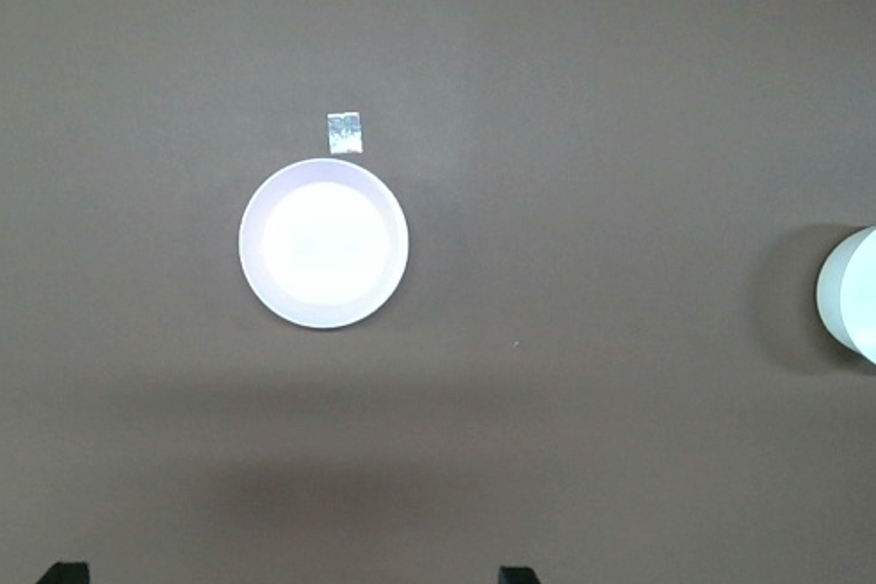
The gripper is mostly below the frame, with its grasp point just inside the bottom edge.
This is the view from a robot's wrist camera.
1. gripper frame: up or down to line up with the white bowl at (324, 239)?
up
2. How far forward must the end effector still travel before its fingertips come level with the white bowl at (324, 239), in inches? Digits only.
14.5
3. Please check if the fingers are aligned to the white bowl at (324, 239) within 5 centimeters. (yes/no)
No.
